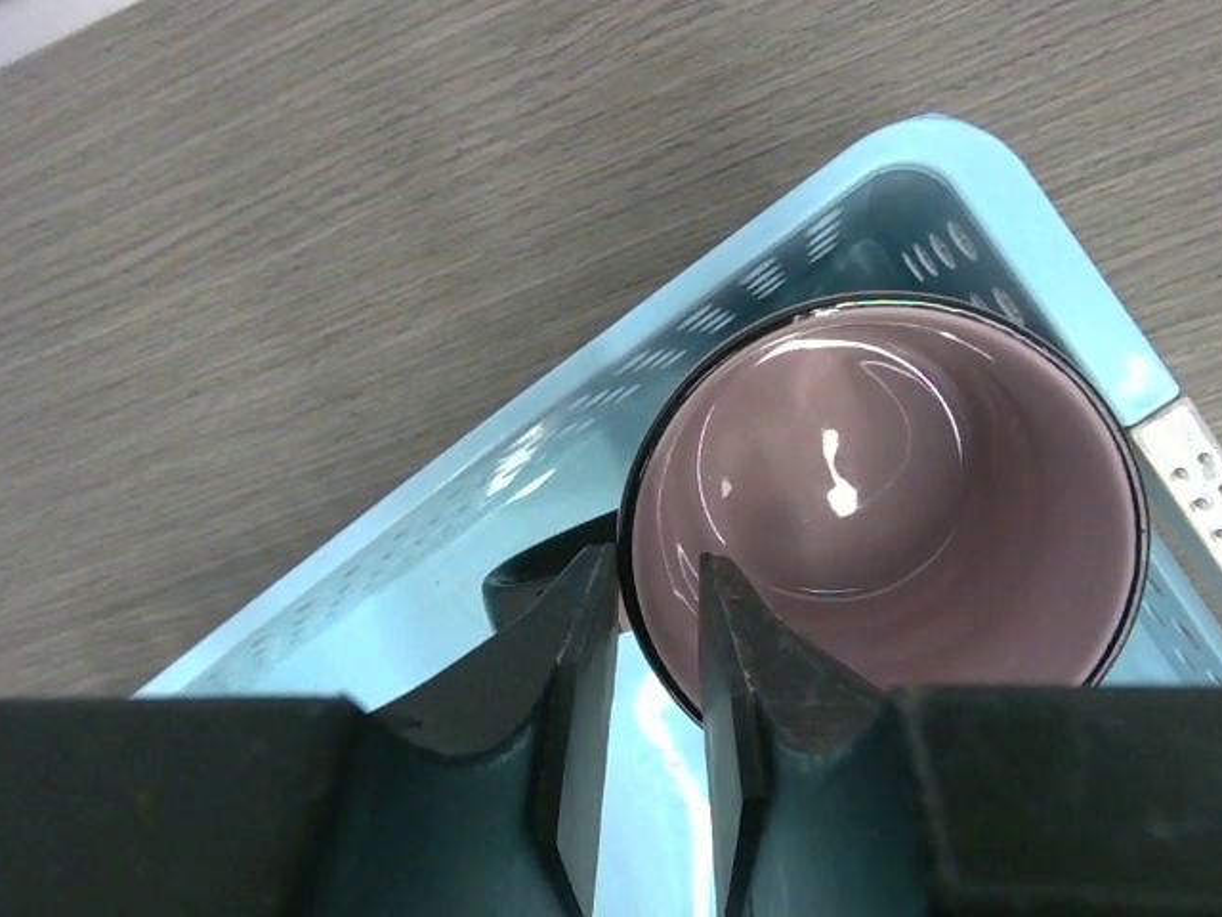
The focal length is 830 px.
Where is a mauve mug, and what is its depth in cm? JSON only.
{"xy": [888, 497], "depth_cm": 16.0}
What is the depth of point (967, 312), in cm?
13.2
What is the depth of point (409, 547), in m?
0.204
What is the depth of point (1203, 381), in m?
0.209
